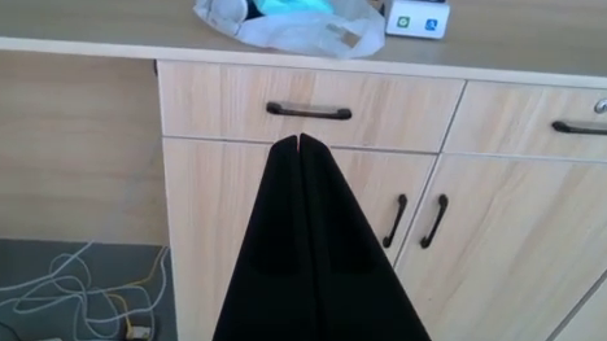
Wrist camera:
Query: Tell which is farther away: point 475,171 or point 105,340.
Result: point 105,340
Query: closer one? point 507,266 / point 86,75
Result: point 507,266
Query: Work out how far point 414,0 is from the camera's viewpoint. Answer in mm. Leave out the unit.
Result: 684
